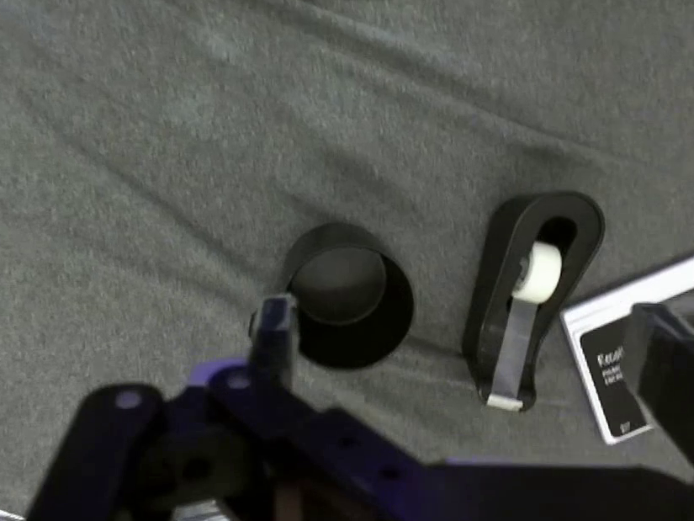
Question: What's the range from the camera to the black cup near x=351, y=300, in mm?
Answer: 465 millimetres

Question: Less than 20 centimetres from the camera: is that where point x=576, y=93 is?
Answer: nope

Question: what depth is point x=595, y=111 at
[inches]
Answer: 18.3 inches

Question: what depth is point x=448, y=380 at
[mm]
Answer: 507 millimetres

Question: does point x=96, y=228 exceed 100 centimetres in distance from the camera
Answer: nope

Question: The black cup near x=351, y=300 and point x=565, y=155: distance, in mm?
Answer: 198 millimetres

